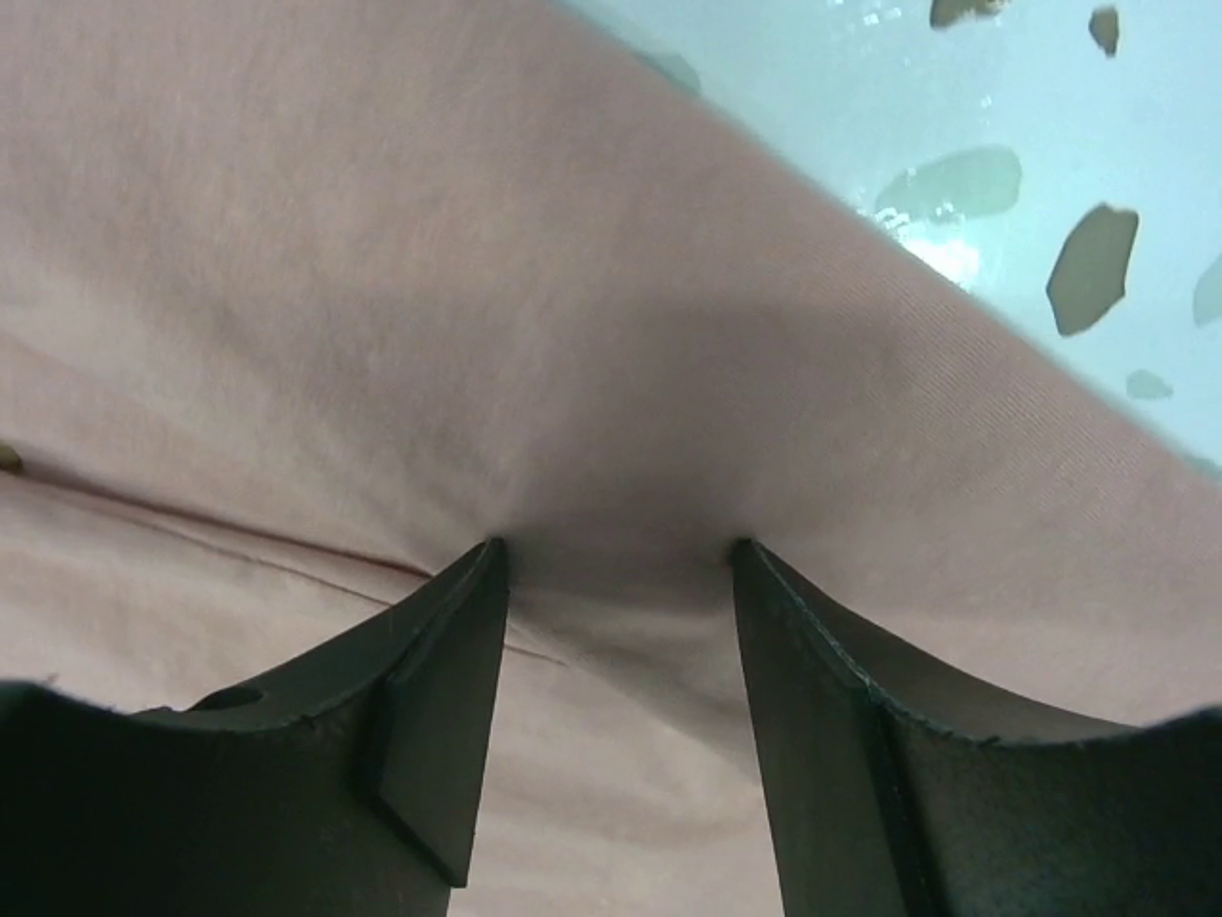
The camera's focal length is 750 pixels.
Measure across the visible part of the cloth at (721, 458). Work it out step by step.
Physical size ≈ 21.9 cm
Edges: (21, 458), (1177, 458)
Size in the image = 1177 - 21 = 1156 px
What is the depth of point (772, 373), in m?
0.13
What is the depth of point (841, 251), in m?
0.12
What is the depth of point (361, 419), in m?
0.14
